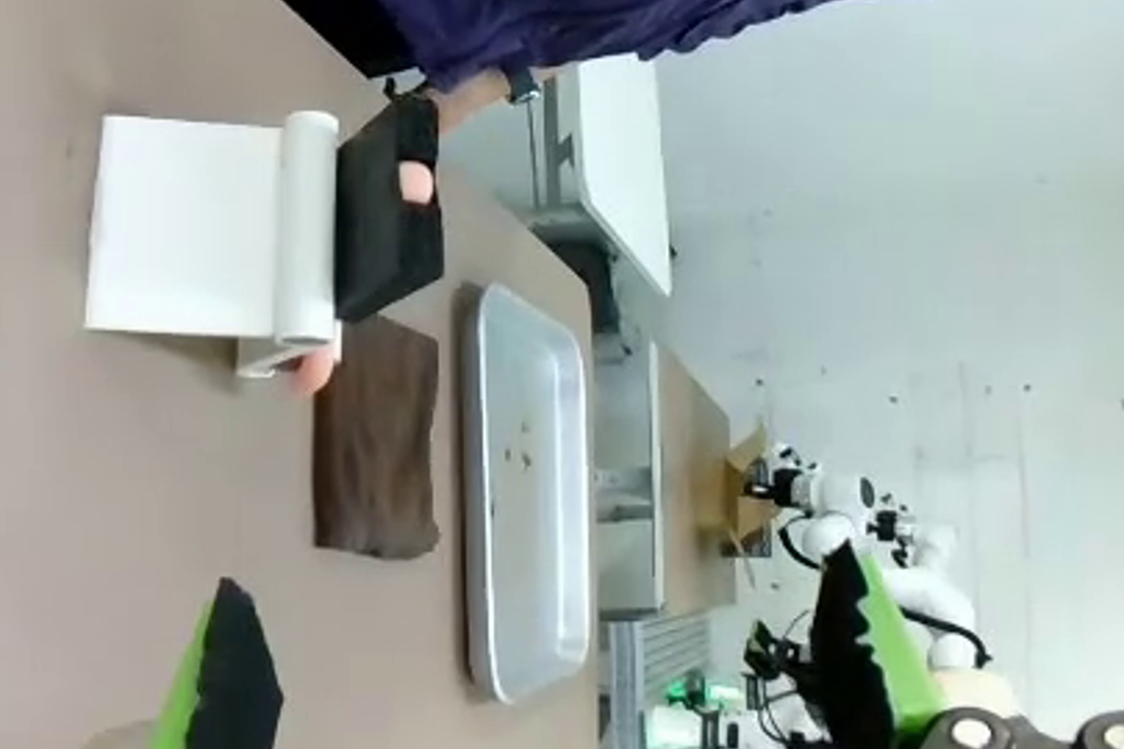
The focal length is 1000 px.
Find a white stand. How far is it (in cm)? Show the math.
Location: (215, 212)
Opposite edges: (92, 244), (331, 244)
Size in the image = 331 - 92 = 239 px
True size ≈ 11.1 cm
Distance = focal length × true size / size in the image = 1000 × 11.1 / 239 = 46.4 cm
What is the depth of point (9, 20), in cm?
38.3
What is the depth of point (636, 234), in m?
1.645
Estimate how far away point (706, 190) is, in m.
4.237
